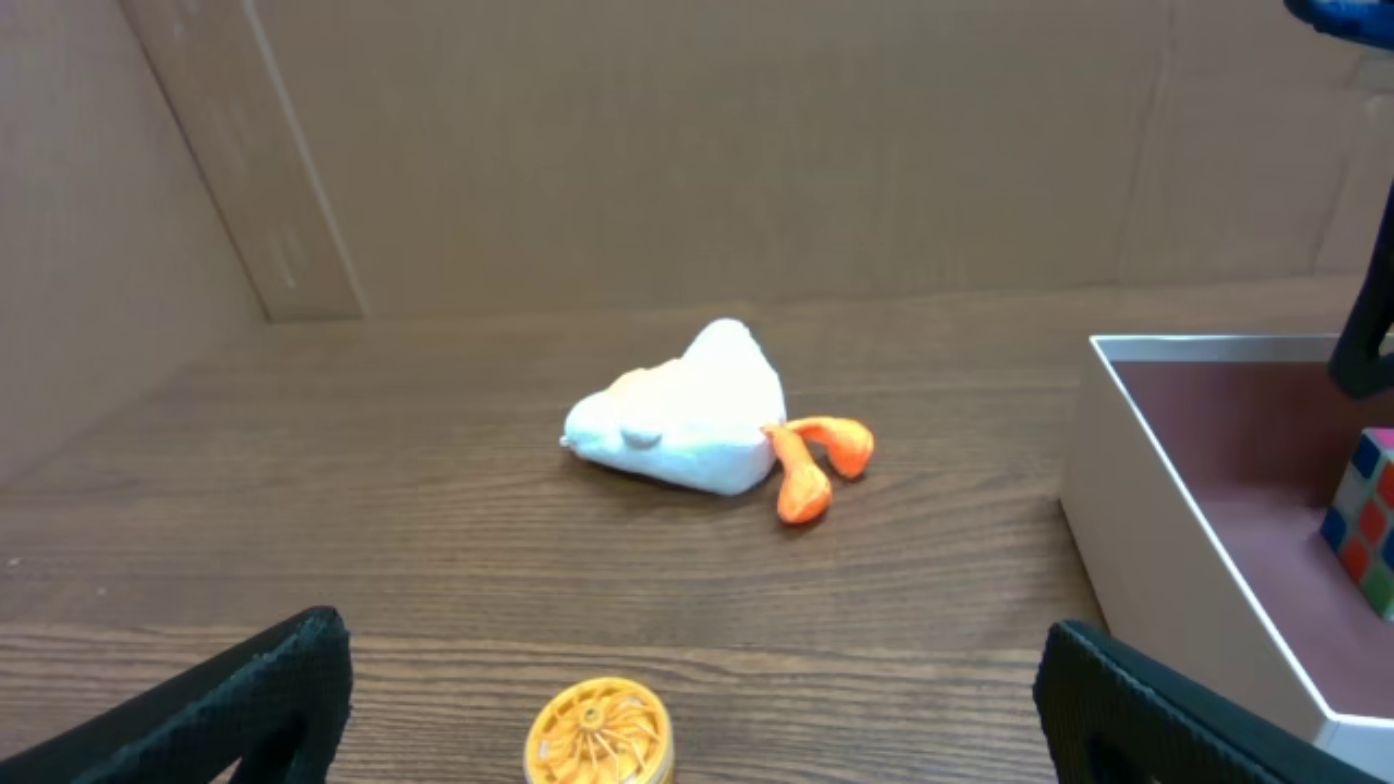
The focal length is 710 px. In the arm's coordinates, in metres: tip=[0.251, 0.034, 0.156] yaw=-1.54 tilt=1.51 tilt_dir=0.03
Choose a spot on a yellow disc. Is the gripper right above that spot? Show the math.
Yellow disc: at (602, 730)
Going straight down, the gripper lands: below the image
Error right in the image ≈ -0.046 m
Error up in the image ≈ 0.089 m
Image right, in the arm's axes = (cos(yaw), sin(yaw)) = (cos(-1.54), sin(-1.54)) = (0.031, -1.000)
Image up, in the arm's axes = (-sin(yaw), cos(yaw)) = (1.000, 0.031)
Move = error right × image right + error up × image up = -0.046 × (0.031, -1.000) + 0.089 × (1.000, 0.031) = (0.088, 0.049) m
Goal = tip + move = (0.251, 0.034) + (0.088, 0.049) = (0.339, 0.083) m
Distance to move = √(0.088² + 0.049²) = 0.101 m
Lined up (within 0.02 m)? 0.101 ≥ 0.02, so no
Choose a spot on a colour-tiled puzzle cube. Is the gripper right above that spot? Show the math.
Colour-tiled puzzle cube: at (1358, 525)
Going straight down, the gripper lands: below the image
Error right in the image ≈ 0.265 m
Error up in the image ≈ 0.162 m
Image right, in the arm's axes = (cos(yaw), sin(yaw)) = (cos(-1.54), sin(-1.54)) = (0.031, -1.000)
Image up, in the arm's axes = (-sin(yaw), cos(yaw)) = (1.000, 0.031)
Move = error right × image right + error up × image up = 0.265 × (0.031, -1.000) + 0.162 × (1.000, 0.031) = (0.170, -0.260) m
Goal = tip + move = (0.251, 0.034) + (0.170, -0.260) = (0.421, -0.226) m
Distance to move = √(0.170² + (-0.260)²) = 0.311 m
Lined up (within 0.02 m)? 0.311 ≥ 0.02, so no
